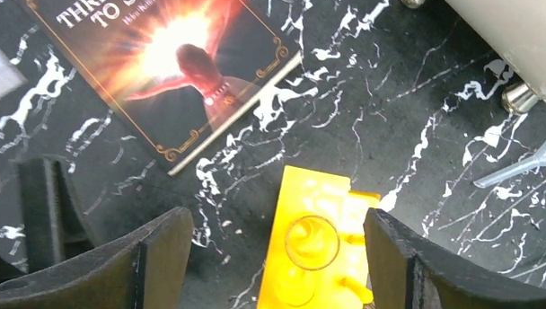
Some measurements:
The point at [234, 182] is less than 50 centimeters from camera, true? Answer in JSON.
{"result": true}
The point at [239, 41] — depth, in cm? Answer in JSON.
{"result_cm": 33}
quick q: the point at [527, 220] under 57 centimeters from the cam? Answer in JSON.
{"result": true}
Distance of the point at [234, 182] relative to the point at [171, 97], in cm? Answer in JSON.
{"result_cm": 9}
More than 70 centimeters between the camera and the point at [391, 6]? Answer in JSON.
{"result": false}
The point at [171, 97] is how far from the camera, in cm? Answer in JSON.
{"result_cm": 33}
